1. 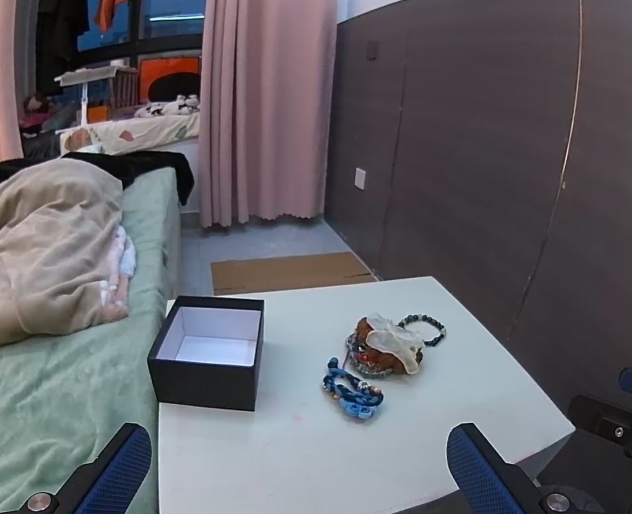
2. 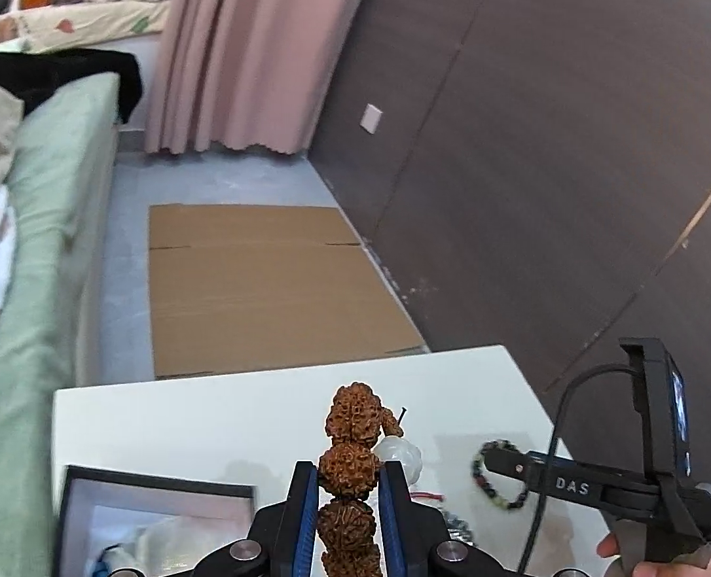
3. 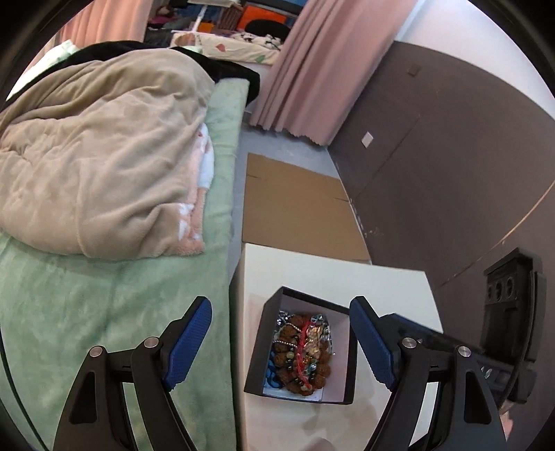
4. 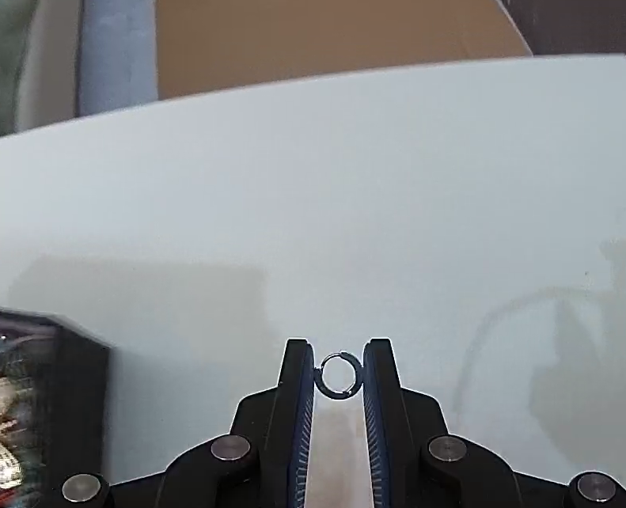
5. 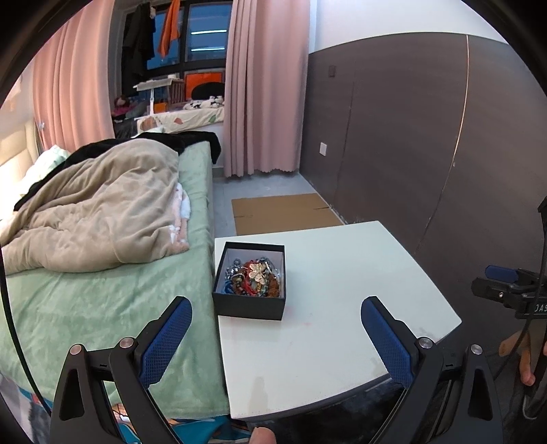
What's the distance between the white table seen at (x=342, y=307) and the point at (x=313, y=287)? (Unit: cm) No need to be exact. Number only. 6
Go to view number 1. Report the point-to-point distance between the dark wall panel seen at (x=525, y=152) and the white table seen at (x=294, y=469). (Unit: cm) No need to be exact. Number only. 85
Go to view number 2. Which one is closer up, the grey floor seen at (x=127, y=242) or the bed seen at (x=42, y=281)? bed
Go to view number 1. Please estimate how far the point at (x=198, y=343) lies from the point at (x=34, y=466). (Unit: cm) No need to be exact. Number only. 25
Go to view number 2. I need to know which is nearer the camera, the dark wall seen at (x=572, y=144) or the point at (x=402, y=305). dark wall seen at (x=572, y=144)
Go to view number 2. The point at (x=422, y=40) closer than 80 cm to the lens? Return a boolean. false
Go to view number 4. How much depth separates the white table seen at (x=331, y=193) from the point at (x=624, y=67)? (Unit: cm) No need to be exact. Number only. 3
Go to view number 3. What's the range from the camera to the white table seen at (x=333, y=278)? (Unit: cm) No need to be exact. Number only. 34
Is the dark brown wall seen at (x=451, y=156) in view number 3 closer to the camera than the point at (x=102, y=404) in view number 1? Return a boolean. false
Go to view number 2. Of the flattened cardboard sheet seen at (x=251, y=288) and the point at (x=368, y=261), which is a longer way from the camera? point at (x=368, y=261)
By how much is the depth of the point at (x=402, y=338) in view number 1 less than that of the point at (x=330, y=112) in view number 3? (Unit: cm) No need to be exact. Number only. 97
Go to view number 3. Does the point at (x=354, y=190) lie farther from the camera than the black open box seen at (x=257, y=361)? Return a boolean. true
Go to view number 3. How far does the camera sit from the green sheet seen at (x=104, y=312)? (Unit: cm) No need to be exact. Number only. 18
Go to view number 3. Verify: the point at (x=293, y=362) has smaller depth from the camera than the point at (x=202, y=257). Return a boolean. true
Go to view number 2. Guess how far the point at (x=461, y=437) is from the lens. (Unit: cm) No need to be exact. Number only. 33
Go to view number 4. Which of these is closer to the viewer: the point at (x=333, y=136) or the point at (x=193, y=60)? point at (x=333, y=136)
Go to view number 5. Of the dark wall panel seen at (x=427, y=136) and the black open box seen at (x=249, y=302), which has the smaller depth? black open box
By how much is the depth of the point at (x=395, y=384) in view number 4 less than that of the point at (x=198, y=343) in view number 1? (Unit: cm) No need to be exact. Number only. 31
